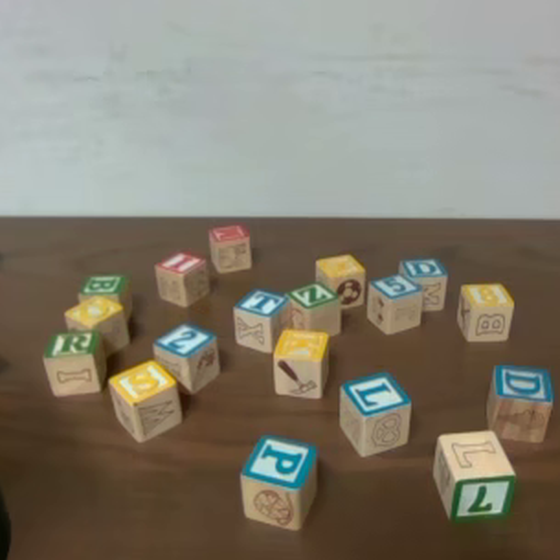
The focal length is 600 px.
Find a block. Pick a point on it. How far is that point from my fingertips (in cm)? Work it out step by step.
Where the fingertips would meet: at (301, 530), depth ≈ 9.5 cm
Block: at (278, 478), depth ≈ 28.1 cm
Forward = object depth - fingertip depth = 28.1 - 9.5 = 18.6 cm
Right of the fingertips ≈ -1.1 cm
Down from the fingertips ≈ 4.4 cm
Distance = √(forward² + right² + down²) = √(18.6² + (-1.1)² + 4.4²) = 19.1 cm
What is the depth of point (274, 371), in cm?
40.0
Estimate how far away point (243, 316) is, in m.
0.41
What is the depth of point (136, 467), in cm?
33.1
